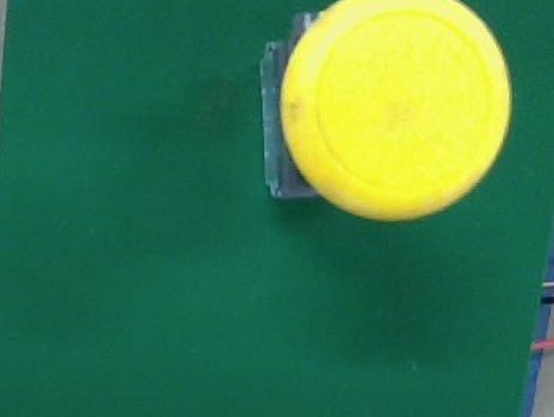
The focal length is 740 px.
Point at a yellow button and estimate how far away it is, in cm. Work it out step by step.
Position in the image: (394, 101)
Opposite edges: (281, 101), (509, 101)
Size in the image = 509 − 281 = 228 px
True size ≈ 4.3 cm
Depth = focal length × true size ÷ size in the image = 740 × 4.3 ÷ 228 = 14.0 cm
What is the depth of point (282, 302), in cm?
19.9
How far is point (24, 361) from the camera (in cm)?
19.5
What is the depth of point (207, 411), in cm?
20.1
